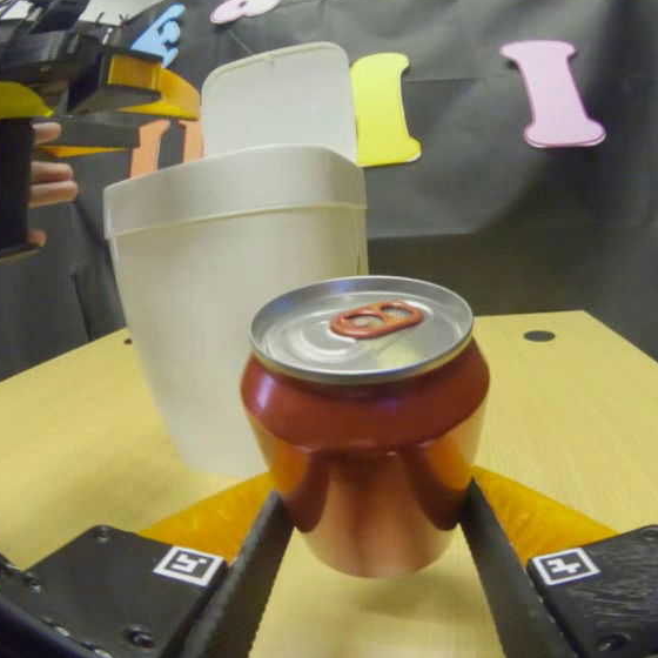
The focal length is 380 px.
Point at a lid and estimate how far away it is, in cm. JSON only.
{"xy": [358, 330], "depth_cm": 8.8}
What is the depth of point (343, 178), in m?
0.280
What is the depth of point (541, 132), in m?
0.596
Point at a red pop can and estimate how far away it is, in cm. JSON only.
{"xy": [363, 377], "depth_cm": 7.4}
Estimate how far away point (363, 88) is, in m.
0.666
